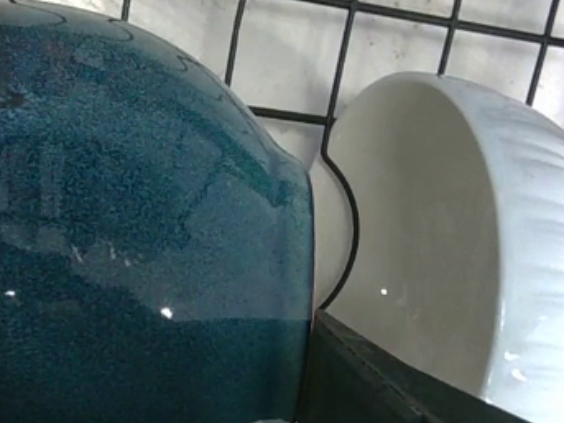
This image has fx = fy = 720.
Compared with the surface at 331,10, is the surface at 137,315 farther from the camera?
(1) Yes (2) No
(2)
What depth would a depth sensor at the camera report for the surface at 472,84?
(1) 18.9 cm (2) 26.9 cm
(1)
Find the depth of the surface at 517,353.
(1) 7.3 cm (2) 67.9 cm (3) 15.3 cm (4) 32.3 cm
(3)
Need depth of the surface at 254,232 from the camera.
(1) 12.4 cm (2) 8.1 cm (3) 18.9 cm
(1)
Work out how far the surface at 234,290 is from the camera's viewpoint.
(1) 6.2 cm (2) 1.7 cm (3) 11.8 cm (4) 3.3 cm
(3)
